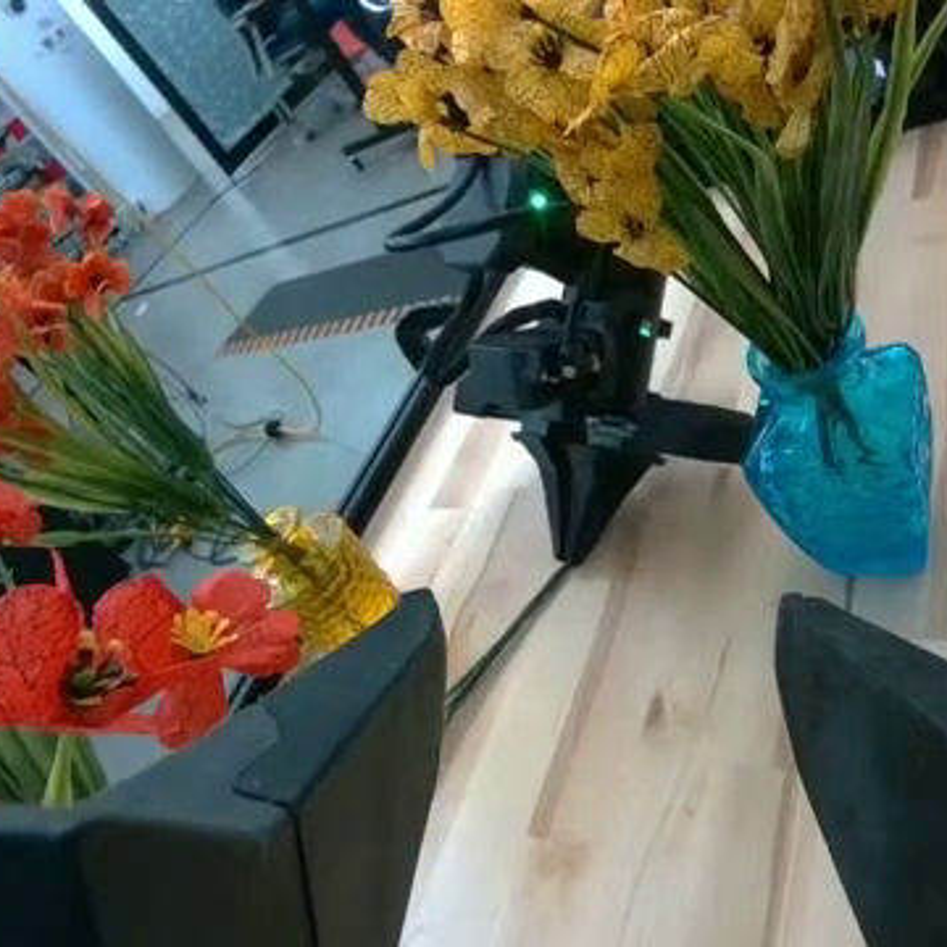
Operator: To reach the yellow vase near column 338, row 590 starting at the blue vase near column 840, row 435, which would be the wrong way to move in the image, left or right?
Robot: right
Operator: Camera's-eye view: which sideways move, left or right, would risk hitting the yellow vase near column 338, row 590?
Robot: left
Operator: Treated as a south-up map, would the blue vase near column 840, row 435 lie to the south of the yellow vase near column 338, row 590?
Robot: yes
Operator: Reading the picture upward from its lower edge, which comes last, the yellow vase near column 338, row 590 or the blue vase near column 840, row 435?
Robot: the blue vase
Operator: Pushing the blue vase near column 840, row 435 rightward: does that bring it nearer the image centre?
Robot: no
